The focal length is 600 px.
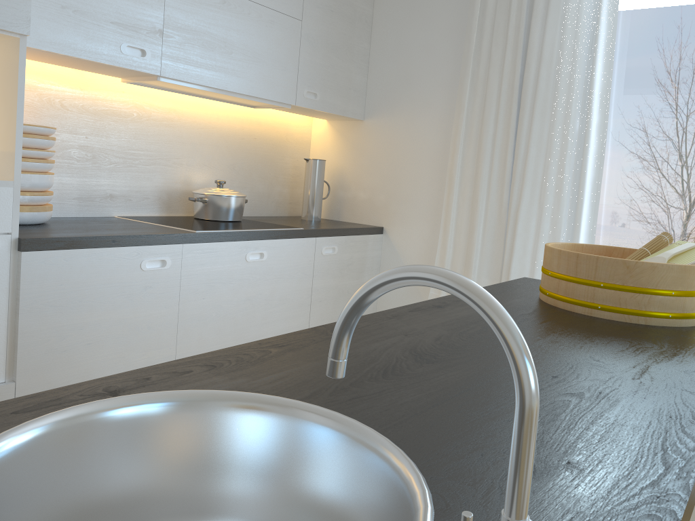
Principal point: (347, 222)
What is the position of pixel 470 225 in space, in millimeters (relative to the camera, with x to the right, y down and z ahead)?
(618, 15, 3011)

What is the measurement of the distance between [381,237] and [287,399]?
2.74m

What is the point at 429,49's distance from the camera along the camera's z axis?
323 cm

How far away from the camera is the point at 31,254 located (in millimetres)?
1839

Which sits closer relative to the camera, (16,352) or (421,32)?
(16,352)

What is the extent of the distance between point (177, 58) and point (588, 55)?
181cm

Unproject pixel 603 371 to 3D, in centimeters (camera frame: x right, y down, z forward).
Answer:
(40, 23, 93)

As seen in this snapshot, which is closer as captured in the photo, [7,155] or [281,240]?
[7,155]

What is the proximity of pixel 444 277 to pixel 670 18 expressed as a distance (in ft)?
9.17

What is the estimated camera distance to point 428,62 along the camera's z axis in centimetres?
324

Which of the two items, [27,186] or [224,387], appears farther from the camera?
[27,186]

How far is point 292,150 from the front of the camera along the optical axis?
361 cm

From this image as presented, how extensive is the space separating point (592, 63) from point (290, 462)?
2505mm

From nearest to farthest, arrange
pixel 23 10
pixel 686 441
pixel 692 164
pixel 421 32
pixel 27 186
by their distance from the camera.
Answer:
pixel 686 441, pixel 23 10, pixel 27 186, pixel 692 164, pixel 421 32

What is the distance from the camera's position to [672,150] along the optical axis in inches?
104

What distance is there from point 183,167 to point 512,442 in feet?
9.24

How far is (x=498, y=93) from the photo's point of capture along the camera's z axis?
294 centimetres

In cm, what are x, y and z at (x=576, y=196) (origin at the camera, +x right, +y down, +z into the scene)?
(104, -12, 273)

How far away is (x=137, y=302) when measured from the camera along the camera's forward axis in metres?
2.16

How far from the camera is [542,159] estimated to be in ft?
9.14

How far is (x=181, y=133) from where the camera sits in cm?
295

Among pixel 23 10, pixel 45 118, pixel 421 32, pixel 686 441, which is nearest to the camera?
pixel 686 441

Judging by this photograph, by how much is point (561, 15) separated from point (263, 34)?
54.1 inches
